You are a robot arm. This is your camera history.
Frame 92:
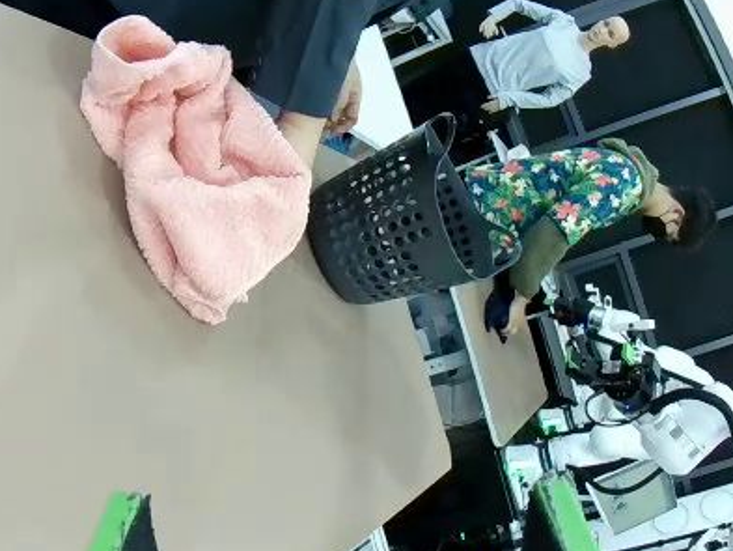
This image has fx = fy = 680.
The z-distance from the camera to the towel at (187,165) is 650 mm.
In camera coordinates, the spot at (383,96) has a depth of 1655 mm.
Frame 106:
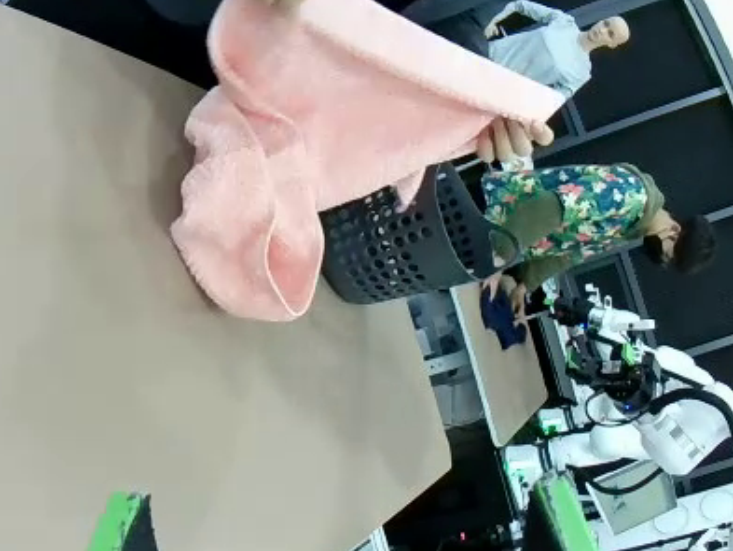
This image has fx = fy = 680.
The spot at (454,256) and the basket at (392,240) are 84 mm apart.
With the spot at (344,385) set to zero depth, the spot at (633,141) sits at 3826 mm.
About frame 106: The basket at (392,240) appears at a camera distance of 892 mm.
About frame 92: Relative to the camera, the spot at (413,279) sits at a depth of 924 mm.
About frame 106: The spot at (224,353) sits 677 mm from the camera.
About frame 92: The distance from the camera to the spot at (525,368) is 2655 mm.
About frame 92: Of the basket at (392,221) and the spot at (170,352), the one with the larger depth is the basket at (392,221).
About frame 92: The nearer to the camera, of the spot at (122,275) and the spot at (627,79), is the spot at (122,275).
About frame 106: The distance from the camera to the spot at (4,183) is 471 mm.
